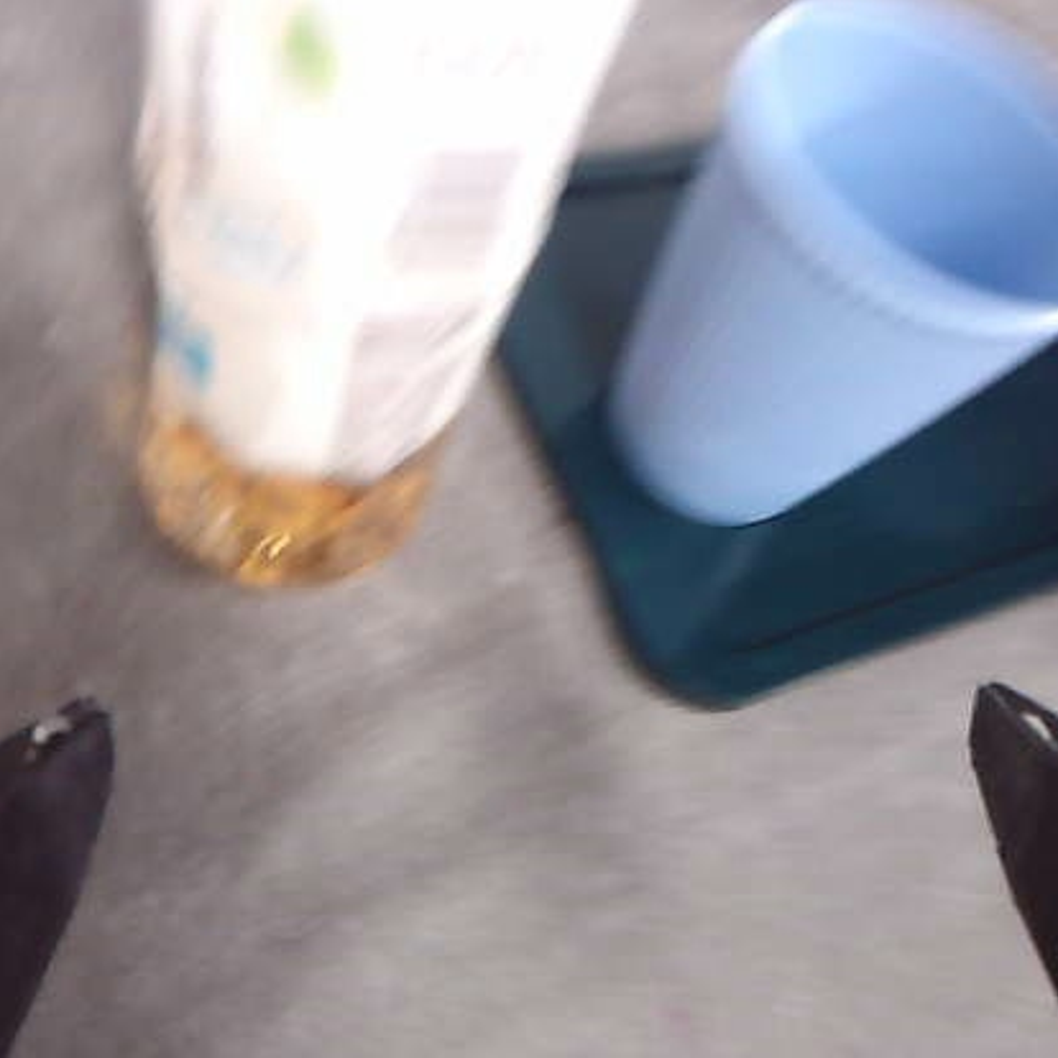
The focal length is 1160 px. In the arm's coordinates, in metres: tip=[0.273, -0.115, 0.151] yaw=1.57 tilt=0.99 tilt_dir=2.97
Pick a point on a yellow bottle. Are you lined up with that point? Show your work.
Yellow bottle: pixel (364, 190)
Where the gripper would land, going straight down: (391, 971)
Error right in the image ≈ -0.026 m
Error up in the image ≈ 0.066 m
Image right, in the arm's axes = (cos(yaw), sin(yaw)) = (cos(1.57), sin(1.57)) = (0.001, 1.000)
Image up, in the arm's axes = (-sin(yaw), cos(yaw)) = (-1.000, 0.001)
Move = error right × image right + error up × image up = -0.026 × (0.001, 1.000) + 0.066 × (-1.000, 0.001) = (-0.066, -0.026) m
New position = tip + move = (0.273, -0.115) + (-0.066, -0.026) = (0.207, -0.141) m
Distance to move = √((-0.066)² + (-0.026)²) = 0.071 m
Lined up (within 0.02 m)? 0.071 ≥ 0.02, so no
